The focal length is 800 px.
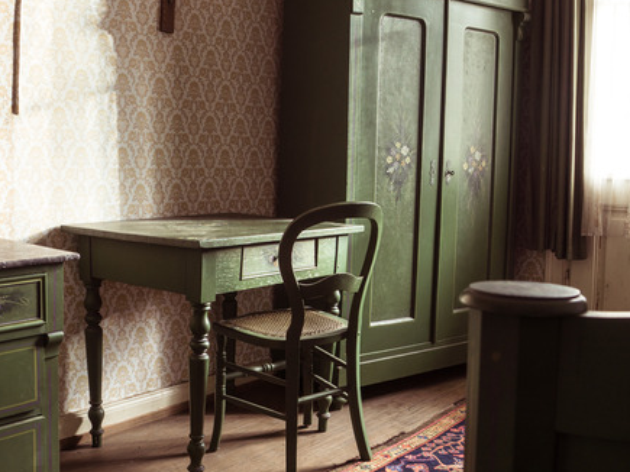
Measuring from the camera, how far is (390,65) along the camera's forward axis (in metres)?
3.45

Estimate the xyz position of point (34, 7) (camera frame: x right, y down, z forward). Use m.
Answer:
(-0.96, -0.78, 2.73)

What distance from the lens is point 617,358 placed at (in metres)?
0.83

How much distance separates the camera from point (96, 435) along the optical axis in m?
2.96

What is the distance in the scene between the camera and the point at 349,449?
2967mm

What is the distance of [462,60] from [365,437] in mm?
1840

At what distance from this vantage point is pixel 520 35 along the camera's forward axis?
3.99m

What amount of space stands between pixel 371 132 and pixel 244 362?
1175 millimetres

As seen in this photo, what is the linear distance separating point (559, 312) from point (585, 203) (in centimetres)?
340

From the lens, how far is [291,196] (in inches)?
143

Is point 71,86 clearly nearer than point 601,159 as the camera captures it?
Yes

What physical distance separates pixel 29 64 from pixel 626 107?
2740 mm

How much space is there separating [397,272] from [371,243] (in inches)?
35.2

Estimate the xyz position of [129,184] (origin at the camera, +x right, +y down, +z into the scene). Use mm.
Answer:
(-725, -201, 3125)

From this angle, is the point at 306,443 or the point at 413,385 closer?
the point at 306,443

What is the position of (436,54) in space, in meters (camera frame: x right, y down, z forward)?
(0.54, -0.81, 3.61)

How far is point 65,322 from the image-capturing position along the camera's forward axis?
2899 mm

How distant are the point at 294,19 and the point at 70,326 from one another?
165cm

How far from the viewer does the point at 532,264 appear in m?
4.29

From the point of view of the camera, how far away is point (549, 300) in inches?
31.8
